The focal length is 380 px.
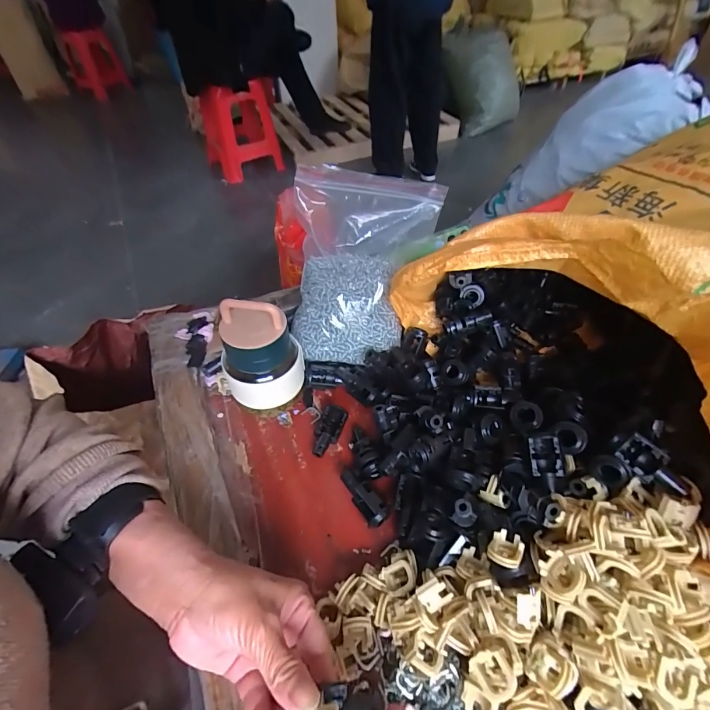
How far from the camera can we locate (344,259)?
16.77 inches

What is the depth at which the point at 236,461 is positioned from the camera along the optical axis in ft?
1.224

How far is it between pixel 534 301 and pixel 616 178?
179 mm

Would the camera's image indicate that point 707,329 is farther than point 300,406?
No

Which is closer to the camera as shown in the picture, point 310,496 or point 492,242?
point 492,242

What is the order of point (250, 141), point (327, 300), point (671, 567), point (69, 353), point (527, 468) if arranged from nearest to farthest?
point (671, 567) → point (527, 468) → point (327, 300) → point (69, 353) → point (250, 141)

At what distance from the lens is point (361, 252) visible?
1.401 feet

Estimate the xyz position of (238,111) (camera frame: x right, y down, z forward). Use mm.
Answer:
(-755, -1571, 2427)

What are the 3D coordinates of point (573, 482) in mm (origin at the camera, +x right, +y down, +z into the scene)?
(167, 98, 287)

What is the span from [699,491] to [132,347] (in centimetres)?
88.8

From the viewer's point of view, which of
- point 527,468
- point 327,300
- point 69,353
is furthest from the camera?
point 69,353

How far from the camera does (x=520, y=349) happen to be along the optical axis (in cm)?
45.5

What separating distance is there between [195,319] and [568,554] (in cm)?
44.6

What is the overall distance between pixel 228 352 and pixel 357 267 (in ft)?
0.538

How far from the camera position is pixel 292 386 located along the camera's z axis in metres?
0.384

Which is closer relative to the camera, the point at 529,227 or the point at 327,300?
the point at 529,227

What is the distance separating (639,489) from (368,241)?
1.096ft

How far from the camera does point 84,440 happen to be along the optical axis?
0.919 ft

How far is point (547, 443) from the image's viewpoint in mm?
312

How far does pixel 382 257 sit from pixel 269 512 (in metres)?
0.291

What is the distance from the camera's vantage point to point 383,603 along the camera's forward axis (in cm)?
27.7

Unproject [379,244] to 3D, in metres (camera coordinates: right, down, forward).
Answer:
(0.027, -0.124, 0.422)

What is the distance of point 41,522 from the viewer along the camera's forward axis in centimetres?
25.6
